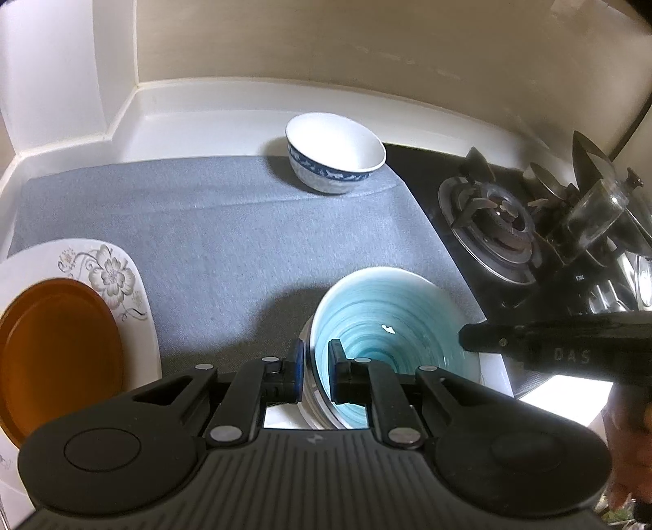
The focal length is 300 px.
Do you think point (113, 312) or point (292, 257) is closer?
point (113, 312)

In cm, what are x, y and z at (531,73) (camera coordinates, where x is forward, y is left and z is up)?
(42.3, -46.6, 43.9)

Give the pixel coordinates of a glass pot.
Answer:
[595, 212]

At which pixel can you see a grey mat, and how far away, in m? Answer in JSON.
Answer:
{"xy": [228, 236], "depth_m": 0.281}

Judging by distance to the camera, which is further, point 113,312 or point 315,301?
point 315,301

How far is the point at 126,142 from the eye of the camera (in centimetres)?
31.6

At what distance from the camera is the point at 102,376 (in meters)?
0.169

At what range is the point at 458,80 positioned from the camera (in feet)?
1.460

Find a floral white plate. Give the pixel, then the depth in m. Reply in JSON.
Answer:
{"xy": [106, 273], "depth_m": 0.202}

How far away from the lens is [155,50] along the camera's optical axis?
296mm

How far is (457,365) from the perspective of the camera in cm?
17.5

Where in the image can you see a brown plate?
(57, 355)

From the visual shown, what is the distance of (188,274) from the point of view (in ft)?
0.817

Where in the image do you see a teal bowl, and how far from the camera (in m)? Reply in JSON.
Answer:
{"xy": [387, 322], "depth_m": 0.203}

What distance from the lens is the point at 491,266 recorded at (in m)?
0.346

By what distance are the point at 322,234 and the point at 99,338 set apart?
230 millimetres

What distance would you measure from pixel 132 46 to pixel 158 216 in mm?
274

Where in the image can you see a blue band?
(323, 168)

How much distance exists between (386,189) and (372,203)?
0.032 m

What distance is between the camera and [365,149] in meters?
0.346

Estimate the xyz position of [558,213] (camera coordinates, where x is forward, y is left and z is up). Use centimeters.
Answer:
(43.4, -45.8, 11.7)

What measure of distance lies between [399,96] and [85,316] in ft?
1.839

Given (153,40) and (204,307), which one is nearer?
(204,307)
